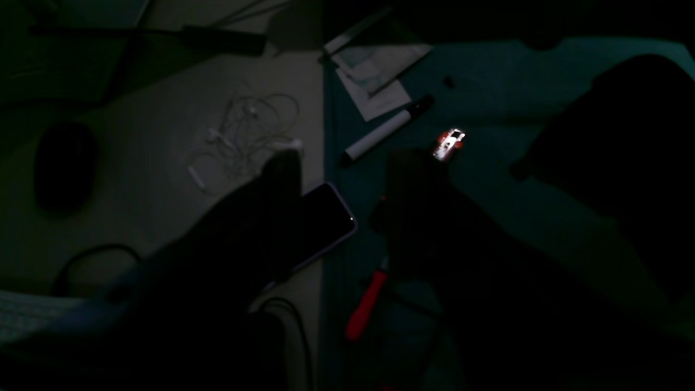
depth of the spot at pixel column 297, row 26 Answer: about 445 mm
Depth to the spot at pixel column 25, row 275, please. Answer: about 355 mm
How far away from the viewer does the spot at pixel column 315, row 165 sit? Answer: about 385 mm
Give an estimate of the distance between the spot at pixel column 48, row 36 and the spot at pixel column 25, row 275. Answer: about 329 mm
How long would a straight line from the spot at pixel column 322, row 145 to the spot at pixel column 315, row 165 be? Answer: about 28 mm
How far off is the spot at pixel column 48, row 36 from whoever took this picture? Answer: about 429 mm
